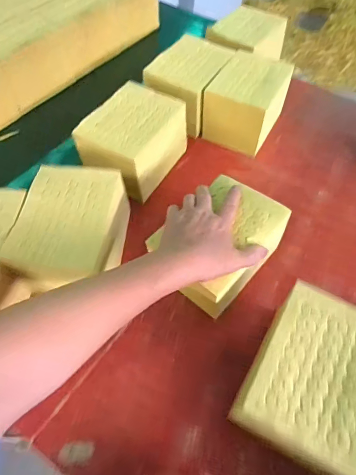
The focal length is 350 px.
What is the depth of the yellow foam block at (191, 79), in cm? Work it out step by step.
Edges: (228, 48), (190, 137)
Actual span ≈ 19.8 cm
Span in pixels = √((228 - 190)² + (137 - 48)²) = 97 px
Depth = focal length × actual span / span in pixels = 350 × 19.8 / 97 = 71.4 cm
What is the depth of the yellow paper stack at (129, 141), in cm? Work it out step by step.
Edges: (147, 87), (84, 165)
Actual span ≈ 17.8 cm
Span in pixels = √((147 - 84)² + (165 - 87)²) = 100 px
Depth = focal length × actual span / span in pixels = 350 × 17.8 / 100 = 62.3 cm
